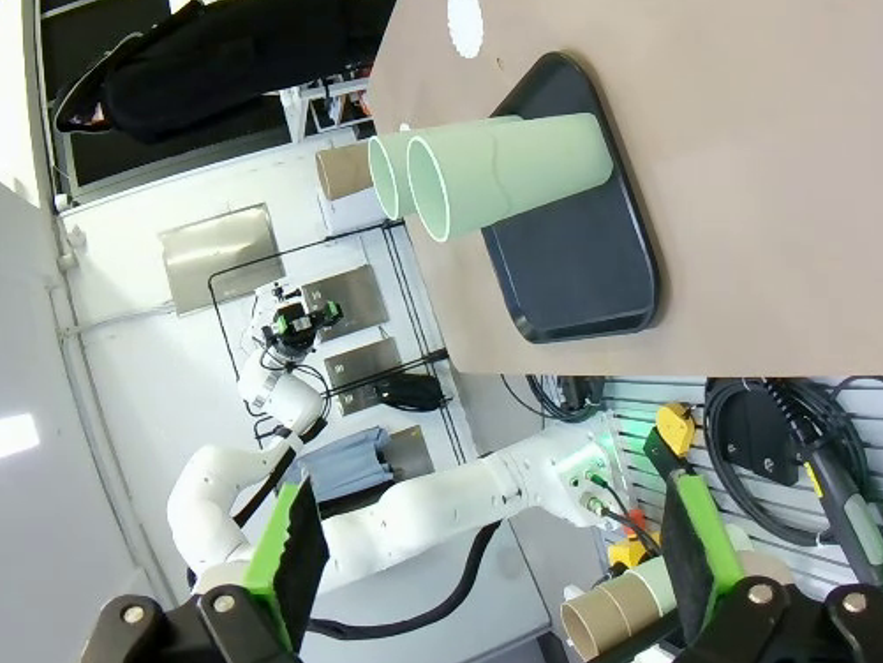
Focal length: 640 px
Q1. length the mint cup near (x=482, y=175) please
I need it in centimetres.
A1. 17

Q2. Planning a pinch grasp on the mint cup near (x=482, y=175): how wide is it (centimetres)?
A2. 7

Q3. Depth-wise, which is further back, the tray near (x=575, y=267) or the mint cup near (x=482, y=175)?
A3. tray

